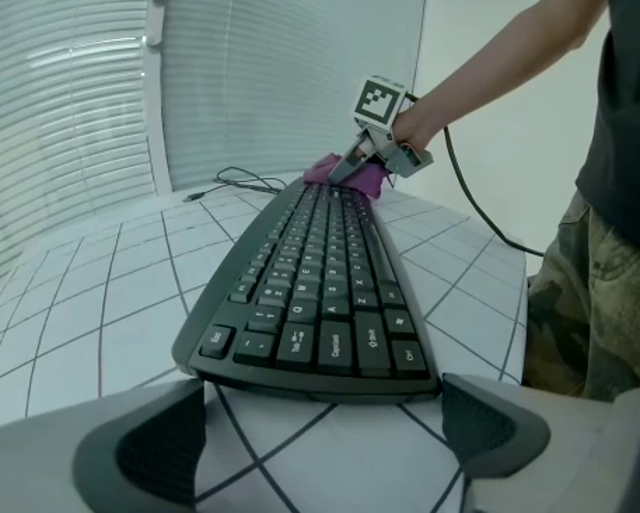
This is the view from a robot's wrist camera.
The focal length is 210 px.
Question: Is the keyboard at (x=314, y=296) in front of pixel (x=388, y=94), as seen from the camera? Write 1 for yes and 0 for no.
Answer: 1

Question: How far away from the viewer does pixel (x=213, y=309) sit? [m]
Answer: 0.111 m

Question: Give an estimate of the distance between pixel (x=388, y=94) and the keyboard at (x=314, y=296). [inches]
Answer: 11.9 in

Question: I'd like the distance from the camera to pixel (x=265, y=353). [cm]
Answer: 8.7 cm

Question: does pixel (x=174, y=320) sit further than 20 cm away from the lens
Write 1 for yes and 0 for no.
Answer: 0

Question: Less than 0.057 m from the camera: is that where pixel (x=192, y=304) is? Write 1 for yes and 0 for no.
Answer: 0

